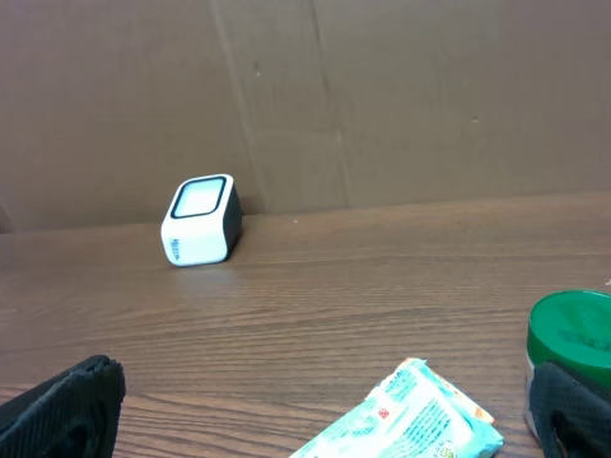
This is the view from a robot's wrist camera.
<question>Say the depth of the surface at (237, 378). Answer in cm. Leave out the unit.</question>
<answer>36.6</answer>
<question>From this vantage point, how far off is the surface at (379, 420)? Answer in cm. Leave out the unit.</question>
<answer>24.7</answer>
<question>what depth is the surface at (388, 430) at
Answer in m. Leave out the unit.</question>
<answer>0.241</answer>
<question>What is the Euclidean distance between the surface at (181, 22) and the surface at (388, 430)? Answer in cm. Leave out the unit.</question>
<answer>59.8</answer>
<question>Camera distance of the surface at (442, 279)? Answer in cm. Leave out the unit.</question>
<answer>42.7</answer>
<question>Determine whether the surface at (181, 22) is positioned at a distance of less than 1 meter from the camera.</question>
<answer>yes</answer>
